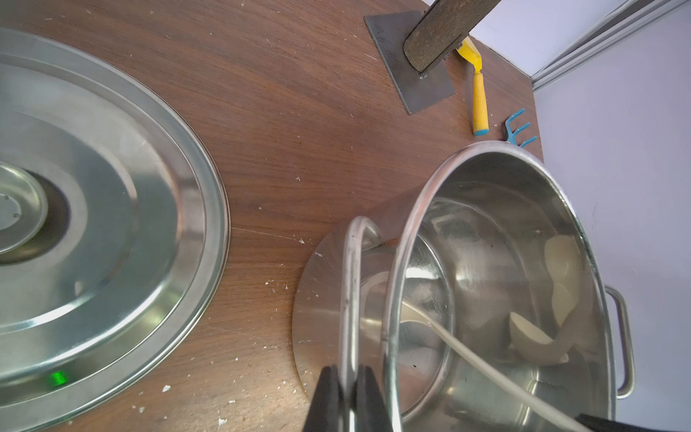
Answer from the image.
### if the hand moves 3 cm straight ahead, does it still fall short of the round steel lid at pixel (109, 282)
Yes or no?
Yes.

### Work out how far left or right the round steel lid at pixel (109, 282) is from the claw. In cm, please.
Around 18.1 cm left.

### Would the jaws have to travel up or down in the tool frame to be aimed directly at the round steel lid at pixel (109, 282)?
Go down.

